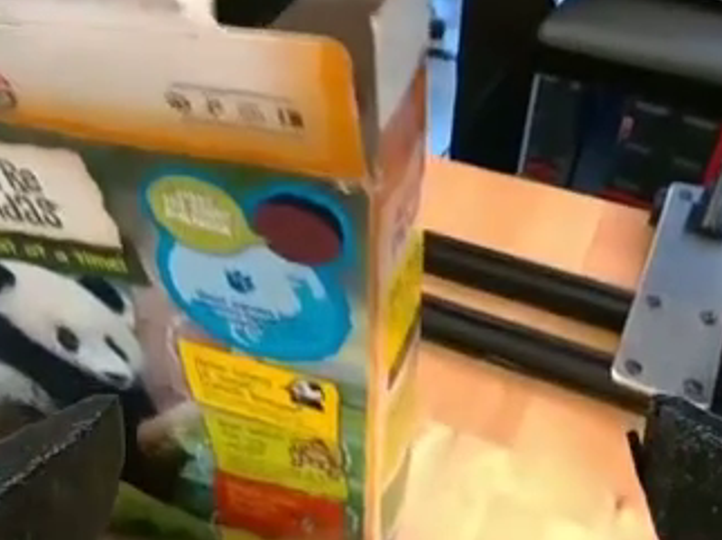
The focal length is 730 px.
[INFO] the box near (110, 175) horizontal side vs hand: Left.
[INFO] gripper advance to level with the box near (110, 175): 49mm.
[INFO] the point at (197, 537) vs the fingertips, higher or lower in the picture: Lower.
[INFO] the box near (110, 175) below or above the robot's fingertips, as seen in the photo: Above.
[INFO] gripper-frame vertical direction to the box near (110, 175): Up.
